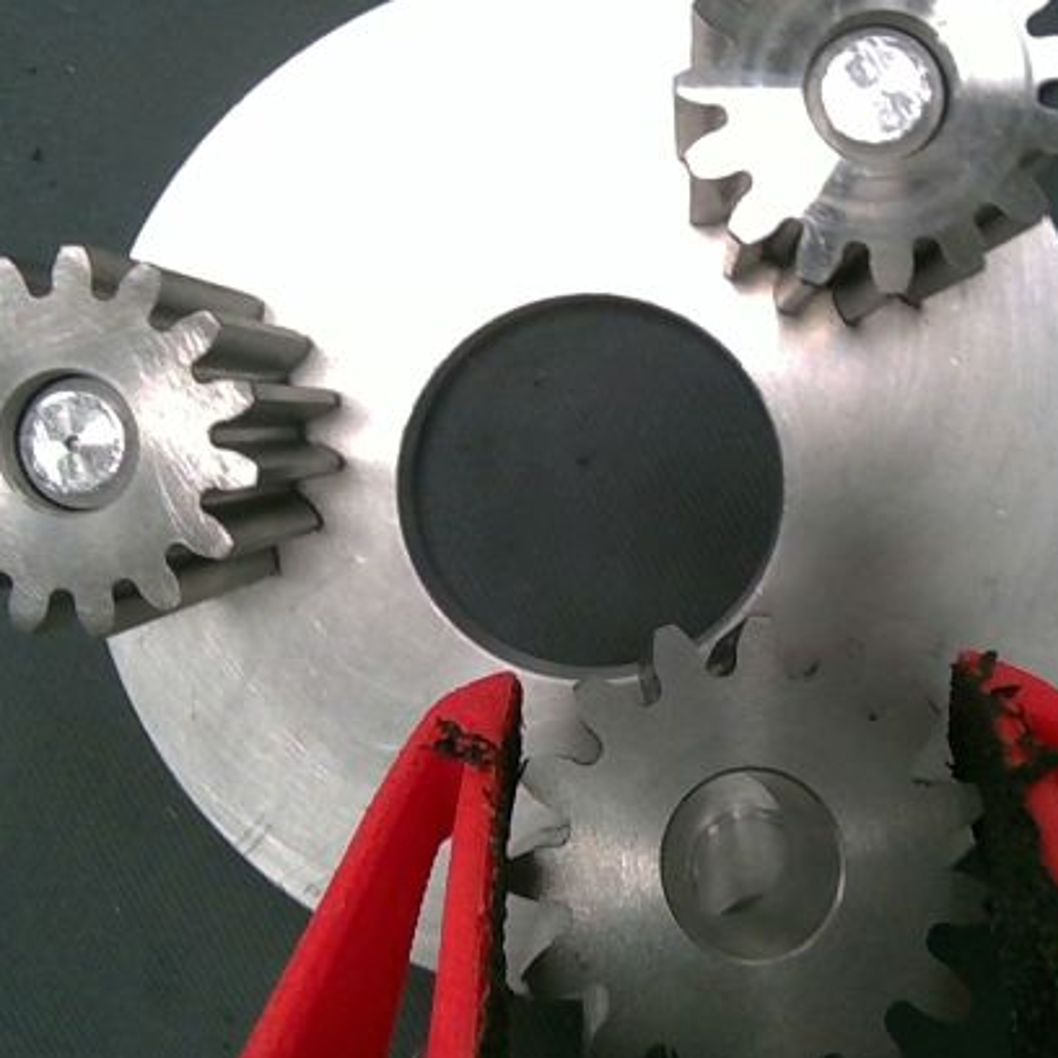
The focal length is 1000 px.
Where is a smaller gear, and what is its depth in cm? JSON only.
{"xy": [742, 869], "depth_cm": 8.7}
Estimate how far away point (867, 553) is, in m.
0.130
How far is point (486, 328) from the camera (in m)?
0.132
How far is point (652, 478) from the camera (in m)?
0.135
